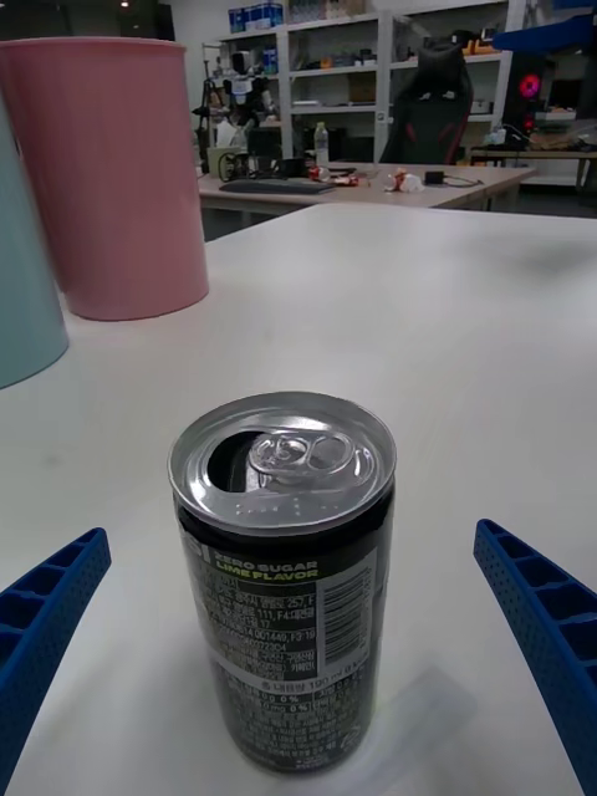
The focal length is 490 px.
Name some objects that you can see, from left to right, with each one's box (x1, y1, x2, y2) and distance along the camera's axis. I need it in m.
1. pink plastic bin: [0, 37, 208, 321], 0.385 m
2. black soda can: [169, 393, 396, 772], 0.101 m
3. white metal shelf: [219, 26, 285, 44], 6.437 m
4. black keyboard: [220, 179, 335, 195], 1.740 m
5. white metal shelf: [286, 12, 379, 32], 5.848 m
6. white metal shelf: [290, 65, 377, 78], 6.165 m
7. white metal shelf: [291, 104, 376, 116], 6.275 m
8. clear plastic bottle: [315, 122, 330, 168], 2.316 m
9. black gaming chair: [381, 44, 474, 164], 2.772 m
10. white metal shelf: [392, 52, 502, 70], 5.233 m
11. white metal shelf: [400, 0, 509, 16], 5.681 m
12. white metal shelf: [469, 114, 494, 123], 5.630 m
13. black computer tower: [502, 52, 553, 148], 3.052 m

